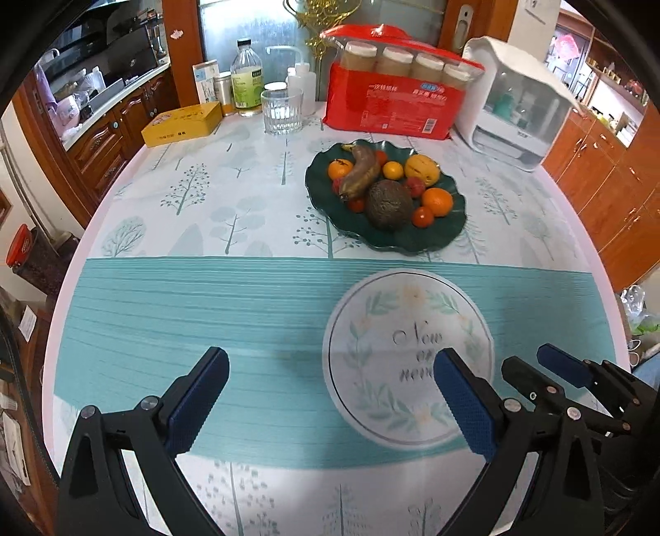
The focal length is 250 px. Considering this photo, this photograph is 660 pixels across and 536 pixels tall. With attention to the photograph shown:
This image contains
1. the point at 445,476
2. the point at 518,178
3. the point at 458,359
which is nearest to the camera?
the point at 458,359

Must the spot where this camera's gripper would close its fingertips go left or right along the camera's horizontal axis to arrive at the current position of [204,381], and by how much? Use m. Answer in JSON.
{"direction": "left", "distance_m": 0.049}

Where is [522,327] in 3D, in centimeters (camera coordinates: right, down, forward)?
(26.4, 6.5, 26.9)

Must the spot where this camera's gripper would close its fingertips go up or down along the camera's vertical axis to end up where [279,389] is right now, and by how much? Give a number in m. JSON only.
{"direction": "down", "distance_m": 0.070}

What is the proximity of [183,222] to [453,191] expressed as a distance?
0.42 m

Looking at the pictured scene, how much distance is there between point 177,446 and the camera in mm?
59

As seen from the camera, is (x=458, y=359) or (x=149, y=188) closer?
(x=458, y=359)

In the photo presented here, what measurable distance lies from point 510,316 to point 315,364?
264 mm

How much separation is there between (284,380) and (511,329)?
11.33 inches

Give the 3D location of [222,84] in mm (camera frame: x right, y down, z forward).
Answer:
(-247, -452, 420)

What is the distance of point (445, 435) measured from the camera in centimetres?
20.5

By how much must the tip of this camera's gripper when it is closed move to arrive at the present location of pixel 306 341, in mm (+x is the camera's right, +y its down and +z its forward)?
(-22, 27, 119)

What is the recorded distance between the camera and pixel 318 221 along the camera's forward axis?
328mm

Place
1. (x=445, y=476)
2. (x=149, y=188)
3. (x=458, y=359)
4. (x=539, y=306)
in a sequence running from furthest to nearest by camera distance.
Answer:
(x=149, y=188), (x=539, y=306), (x=445, y=476), (x=458, y=359)

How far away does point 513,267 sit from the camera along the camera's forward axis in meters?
0.32

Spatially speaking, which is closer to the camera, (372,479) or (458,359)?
(458,359)

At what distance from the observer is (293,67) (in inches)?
16.87

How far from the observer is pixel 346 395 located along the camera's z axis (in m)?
0.23

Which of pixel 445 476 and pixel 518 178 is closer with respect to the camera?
pixel 445 476

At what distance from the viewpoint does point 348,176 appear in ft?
0.96

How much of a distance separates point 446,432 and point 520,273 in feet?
0.87

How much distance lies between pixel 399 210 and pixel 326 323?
152mm

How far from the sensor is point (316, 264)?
0.966 feet

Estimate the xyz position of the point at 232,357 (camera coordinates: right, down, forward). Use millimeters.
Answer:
(-97, 79, 235)

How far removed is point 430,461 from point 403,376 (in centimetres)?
10.0

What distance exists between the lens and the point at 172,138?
0.43 m

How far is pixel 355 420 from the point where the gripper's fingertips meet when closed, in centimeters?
13.2
